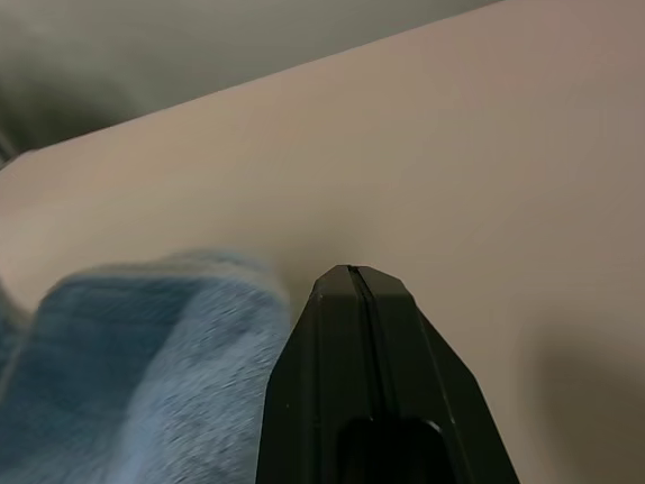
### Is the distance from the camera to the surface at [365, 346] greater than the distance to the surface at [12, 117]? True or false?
False

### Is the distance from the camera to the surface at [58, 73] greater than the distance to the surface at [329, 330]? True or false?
True

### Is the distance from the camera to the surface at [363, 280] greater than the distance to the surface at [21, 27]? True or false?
False

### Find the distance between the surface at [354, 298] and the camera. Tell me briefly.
7.6 cm or so.

